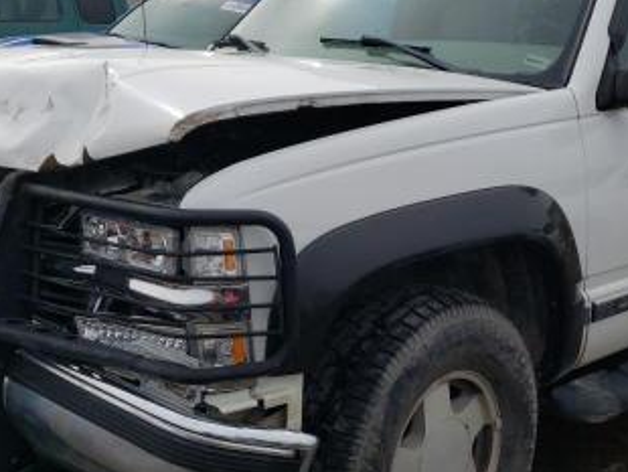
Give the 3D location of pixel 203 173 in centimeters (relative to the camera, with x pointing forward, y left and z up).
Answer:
(246, 25, 15)

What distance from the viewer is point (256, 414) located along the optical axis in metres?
2.32

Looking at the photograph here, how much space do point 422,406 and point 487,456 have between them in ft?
1.22

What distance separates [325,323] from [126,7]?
925 centimetres

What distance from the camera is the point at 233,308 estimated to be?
2239 millimetres

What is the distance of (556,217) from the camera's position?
2.90 m

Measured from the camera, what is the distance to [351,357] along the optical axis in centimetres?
253

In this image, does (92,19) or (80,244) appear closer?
(80,244)

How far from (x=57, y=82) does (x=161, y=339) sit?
0.67 metres

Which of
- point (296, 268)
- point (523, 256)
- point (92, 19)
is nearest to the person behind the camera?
point (296, 268)

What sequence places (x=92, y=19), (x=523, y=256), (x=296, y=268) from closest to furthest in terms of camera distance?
(x=296, y=268) < (x=523, y=256) < (x=92, y=19)

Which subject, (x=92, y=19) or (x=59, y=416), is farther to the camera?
(x=92, y=19)

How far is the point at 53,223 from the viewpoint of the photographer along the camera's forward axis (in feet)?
8.15

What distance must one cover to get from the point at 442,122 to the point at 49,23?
8224mm

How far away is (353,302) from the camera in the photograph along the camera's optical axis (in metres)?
2.58

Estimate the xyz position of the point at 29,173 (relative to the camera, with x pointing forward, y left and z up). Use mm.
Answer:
(2448, 638, 142)

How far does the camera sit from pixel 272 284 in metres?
2.30

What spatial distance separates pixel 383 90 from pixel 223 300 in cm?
74

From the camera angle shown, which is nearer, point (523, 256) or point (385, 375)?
point (385, 375)

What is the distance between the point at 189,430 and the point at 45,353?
1.37ft

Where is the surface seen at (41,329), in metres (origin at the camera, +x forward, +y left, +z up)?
(2.46, 0.61, -0.21)

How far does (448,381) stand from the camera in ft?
8.99

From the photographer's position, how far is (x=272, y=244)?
2283 millimetres
